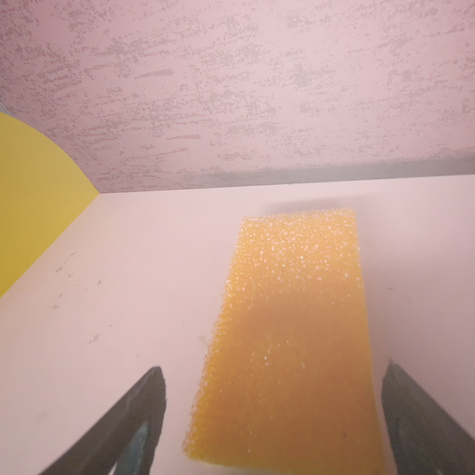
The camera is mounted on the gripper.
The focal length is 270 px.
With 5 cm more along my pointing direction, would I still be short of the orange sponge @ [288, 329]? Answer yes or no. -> no
